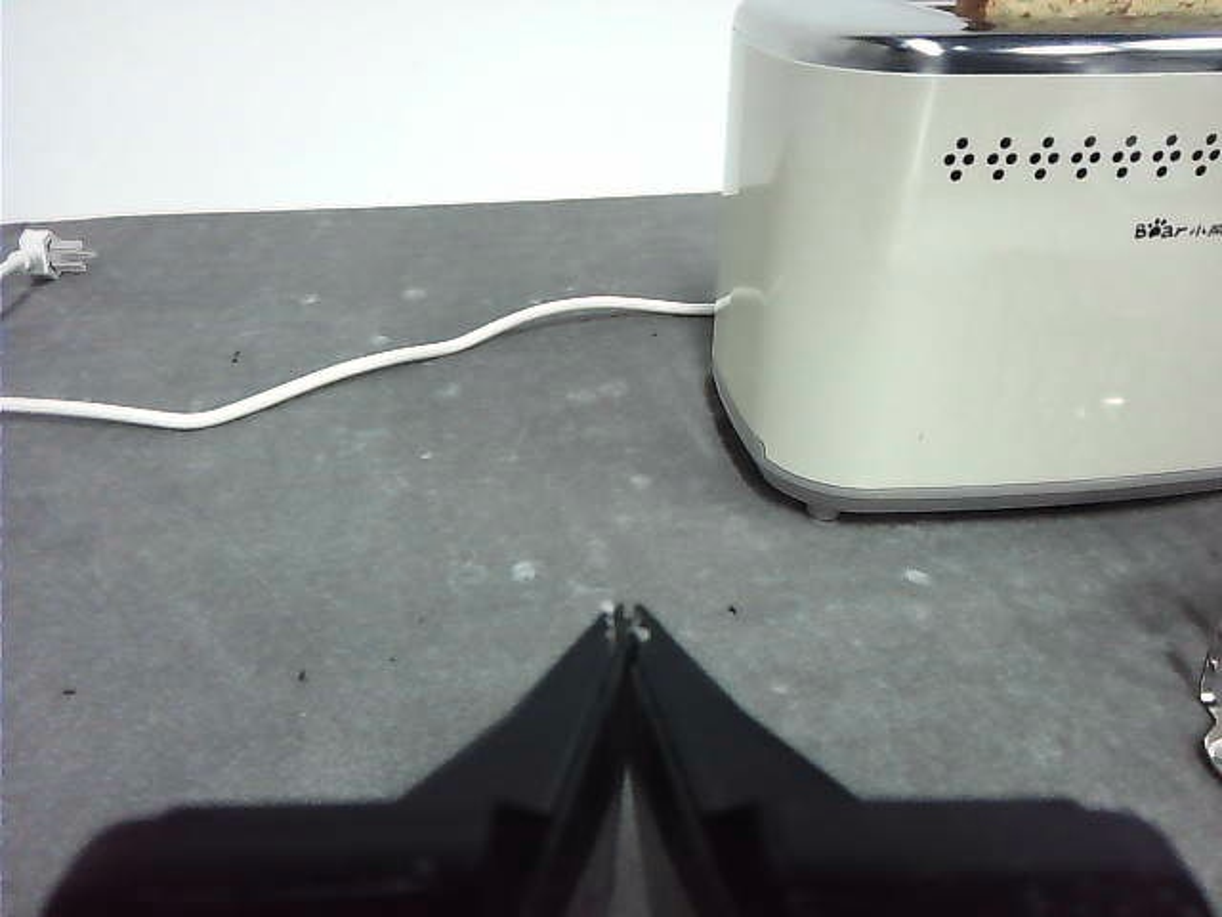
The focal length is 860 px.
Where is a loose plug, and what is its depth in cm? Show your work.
Location: (42, 255)
Endpoints: (45, 229), (48, 280)
Span in the image = √((48 - 45)² + (280 - 229)²) = 51 px
Physical span ≈ 3.4 cm
Distance = focal length · physical span / span in the image = 860 · 3.4 / 51 = 57.3 cm
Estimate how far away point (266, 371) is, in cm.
45.5
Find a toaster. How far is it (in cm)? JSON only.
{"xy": [974, 258], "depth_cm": 28.0}
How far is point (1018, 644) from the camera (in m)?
0.294
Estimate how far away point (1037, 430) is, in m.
0.320
